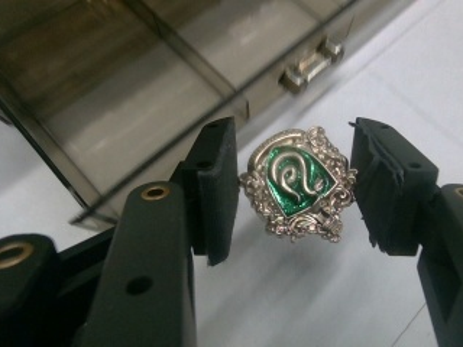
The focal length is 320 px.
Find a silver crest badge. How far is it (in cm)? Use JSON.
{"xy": [297, 181], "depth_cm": 9.5}
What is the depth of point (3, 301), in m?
0.048
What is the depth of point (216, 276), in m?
0.128
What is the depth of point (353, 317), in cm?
12.5
